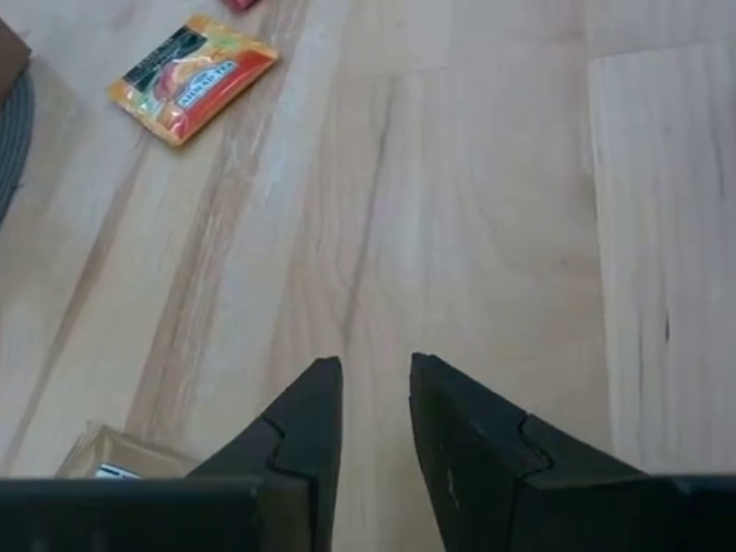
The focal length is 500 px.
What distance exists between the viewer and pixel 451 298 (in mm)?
146

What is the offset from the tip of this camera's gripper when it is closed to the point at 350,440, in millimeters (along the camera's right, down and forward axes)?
(-5, 24, 23)

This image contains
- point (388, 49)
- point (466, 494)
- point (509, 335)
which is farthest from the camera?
point (388, 49)

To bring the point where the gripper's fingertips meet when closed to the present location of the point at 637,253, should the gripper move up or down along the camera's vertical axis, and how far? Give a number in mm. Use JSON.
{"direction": "up", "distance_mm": 26}

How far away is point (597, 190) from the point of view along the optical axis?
151 millimetres

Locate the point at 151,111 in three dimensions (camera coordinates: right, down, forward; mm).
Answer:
(-101, -77, 223)

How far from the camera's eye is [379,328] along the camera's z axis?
14.7cm

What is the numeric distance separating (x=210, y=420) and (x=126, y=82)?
0.610 ft

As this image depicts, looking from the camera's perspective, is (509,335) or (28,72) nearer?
(509,335)

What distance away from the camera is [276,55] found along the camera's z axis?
217 mm

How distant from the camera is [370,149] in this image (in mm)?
181

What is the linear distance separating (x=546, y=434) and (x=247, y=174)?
0.15 meters

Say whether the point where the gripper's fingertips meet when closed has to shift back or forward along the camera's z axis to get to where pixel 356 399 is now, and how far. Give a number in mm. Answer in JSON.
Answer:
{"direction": "forward", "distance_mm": 28}

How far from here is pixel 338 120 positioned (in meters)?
0.19

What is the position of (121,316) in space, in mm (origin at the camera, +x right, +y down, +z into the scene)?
(-90, 15, 173)

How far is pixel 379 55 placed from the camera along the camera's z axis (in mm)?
204

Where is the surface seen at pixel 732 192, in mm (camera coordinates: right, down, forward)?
(97, -22, 141)

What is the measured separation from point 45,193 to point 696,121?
0.26m

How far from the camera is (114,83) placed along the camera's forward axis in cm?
24.3

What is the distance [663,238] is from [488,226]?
4.5 centimetres

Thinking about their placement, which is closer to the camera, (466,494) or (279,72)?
(466,494)

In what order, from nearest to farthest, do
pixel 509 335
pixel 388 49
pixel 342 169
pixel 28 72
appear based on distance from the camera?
pixel 509 335 < pixel 342 169 < pixel 388 49 < pixel 28 72

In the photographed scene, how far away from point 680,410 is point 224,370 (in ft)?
0.40

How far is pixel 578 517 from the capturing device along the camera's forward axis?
0.05 metres

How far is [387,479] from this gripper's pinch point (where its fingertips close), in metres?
0.04

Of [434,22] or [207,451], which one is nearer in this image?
[207,451]

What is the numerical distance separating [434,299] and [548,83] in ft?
0.29
